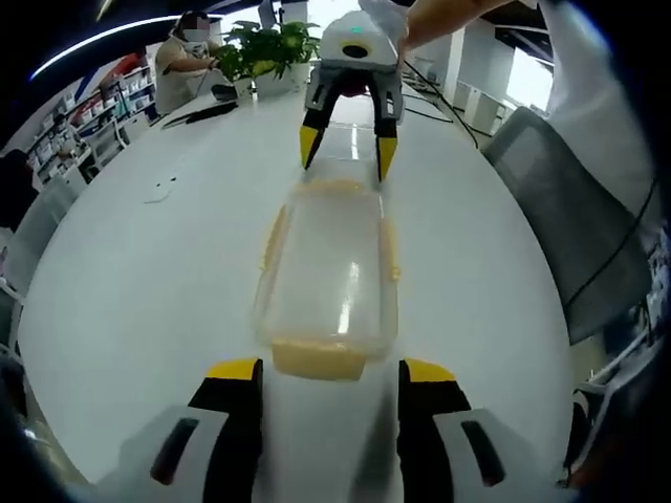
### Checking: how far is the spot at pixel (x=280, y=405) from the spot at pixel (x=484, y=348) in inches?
Close to 6.7 in.

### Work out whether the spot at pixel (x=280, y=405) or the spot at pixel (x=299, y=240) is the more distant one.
The spot at pixel (x=299, y=240), by depth.

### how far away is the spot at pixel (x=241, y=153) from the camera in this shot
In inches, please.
12.5 in from the camera.

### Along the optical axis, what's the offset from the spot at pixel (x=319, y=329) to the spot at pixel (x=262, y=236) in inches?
2.1 in farther.

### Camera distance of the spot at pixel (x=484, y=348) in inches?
The spot at pixel (x=484, y=348) sits about 5.7 in away.

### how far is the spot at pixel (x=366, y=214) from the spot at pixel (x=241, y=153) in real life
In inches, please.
Around 9.6 in.

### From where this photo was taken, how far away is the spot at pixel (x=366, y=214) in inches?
Somewhere near 9.0 in.

